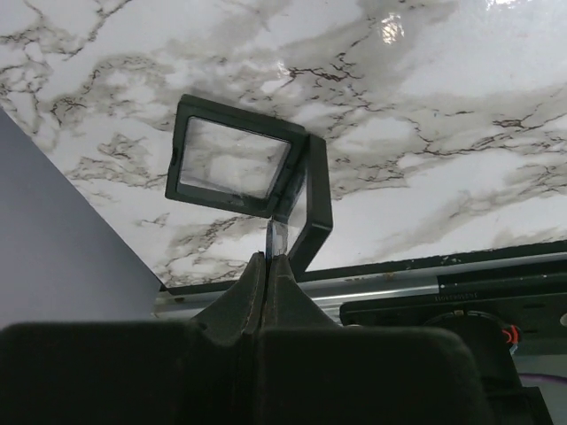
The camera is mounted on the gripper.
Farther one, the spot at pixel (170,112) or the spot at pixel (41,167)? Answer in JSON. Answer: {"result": "spot at pixel (41,167)"}
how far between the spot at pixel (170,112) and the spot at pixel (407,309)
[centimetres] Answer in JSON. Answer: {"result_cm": 24}
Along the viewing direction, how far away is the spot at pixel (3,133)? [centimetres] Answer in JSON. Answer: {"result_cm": 23}
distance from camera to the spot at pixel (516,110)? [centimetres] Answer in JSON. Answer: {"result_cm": 17}
